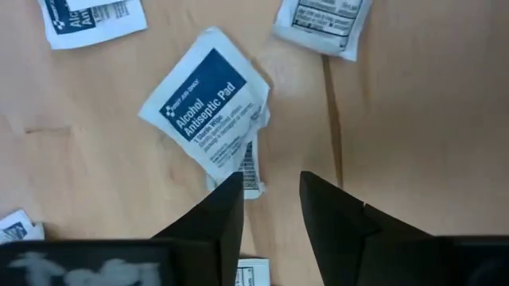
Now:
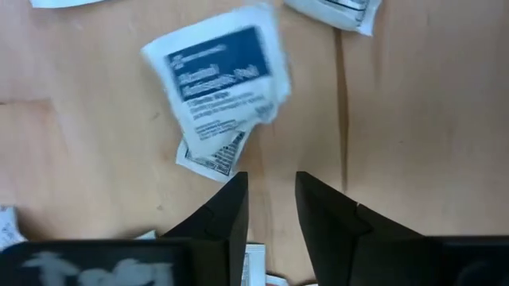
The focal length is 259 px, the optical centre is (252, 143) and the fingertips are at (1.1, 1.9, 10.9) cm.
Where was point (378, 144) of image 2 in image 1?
[372, 154]
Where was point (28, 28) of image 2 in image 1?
[49, 66]
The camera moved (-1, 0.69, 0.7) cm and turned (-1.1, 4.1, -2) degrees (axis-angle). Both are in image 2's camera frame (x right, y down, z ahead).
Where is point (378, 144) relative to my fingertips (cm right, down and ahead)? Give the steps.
Same point in image 1: (372, 154)
Lens distortion: small
Corrected for the turn = (372, 154) rotated by (1.1, -4.1, 2) degrees = (350, 153)
Shift in x = 350 − 378 = -28 px
Pixels from centre = 350 − 252 = 98 px
Depth = (focal length × move right − pixels from centre × move ahead) / shift = (259 × (-1) − 98 × 0.7) / (-28) = (-259 − 68.6) / (-28) = -327.6 / (-28) = 11.7 cm
Right of the camera = (x − centre x) × depth / focal length = (378 − 252) × 11.7 / 259 = 5.7 cm
Down from the camera = (y − centre y) × depth / focal length = (144 − 143) × 11.7 / 259 = 0.0 cm
Offset = (right, down, depth) − fingertips = (5.7, 0.0, 11.7) − (1.1, 1.9, 10.9) = (4.6, -1.9, 0.8) cm
Between the fingers? maybe
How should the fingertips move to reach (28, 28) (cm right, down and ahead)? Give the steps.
Same point in image 1: (49, 66)
Lens distortion: small
Corrected for the turn = (49, 66) rotated by (1.1, -4.1, 2) degrees = (19, 48)
Shift in y = 48 − 28 = 20 px
Pixels from centre = 48 − 143 = -95 px
Depth = (focal length × move down − pixels from centre × move ahead) / shift = (259 × 0.69 − (-95) × 0.7) / 20 = (178.71 − (-66.5)) / 20 = 245.21 / 20 = 12.3 cm
Right of the camera ≈ -10.8 cm
Down from the camera ≈ -5.5 cm
Offset = (right, down, depth) − fingertips = (-10.8, -5.5, 12.3) − (1.1, 1.9, 10.9) = (-11.9, -7.4, 1.4) cm
Between the fingers? no
